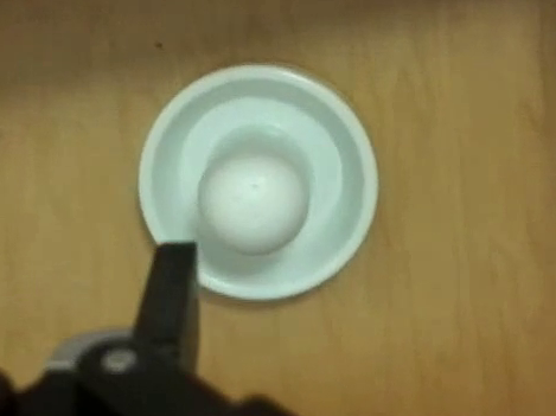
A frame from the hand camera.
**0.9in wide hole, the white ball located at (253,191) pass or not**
Nope

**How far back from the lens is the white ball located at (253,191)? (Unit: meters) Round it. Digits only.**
0.32

